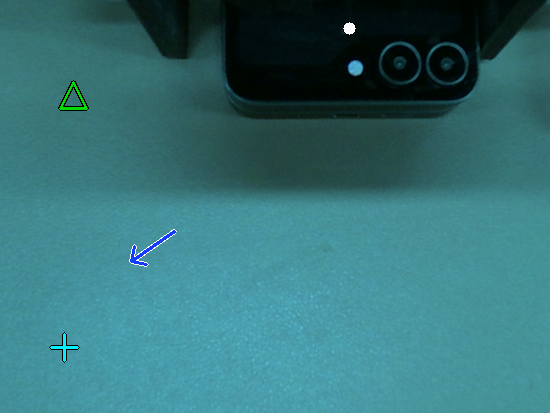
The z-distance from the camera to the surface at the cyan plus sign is 134mm.
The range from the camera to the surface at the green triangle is 141mm.
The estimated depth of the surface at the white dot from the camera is 126mm.
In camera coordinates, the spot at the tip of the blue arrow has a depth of 137mm.
